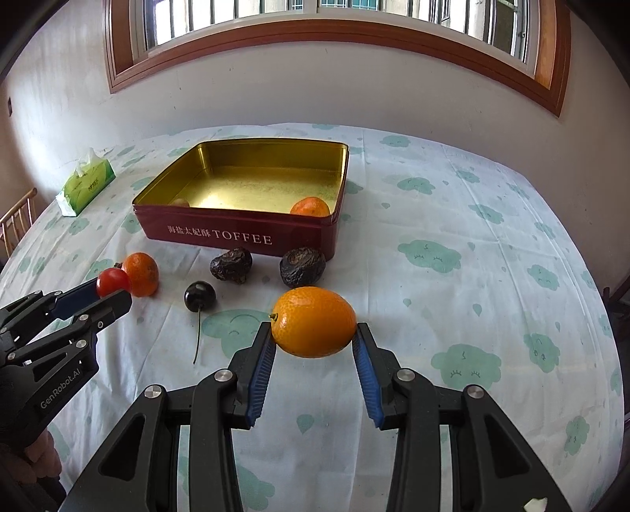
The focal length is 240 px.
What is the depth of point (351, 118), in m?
0.554
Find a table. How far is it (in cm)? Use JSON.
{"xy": [492, 252], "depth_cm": 23.9}
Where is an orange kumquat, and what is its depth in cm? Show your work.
Location: (314, 327)
Edge pixels: (270, 322), (357, 322)
Apparent size = 357 - 270 = 87 px
Actual size ≈ 4.0 cm
Depth = focal length · actual size / apparent size = 240 · 4.0 / 87 = 11.0 cm
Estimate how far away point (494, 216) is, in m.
0.289
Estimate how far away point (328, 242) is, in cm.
20.7
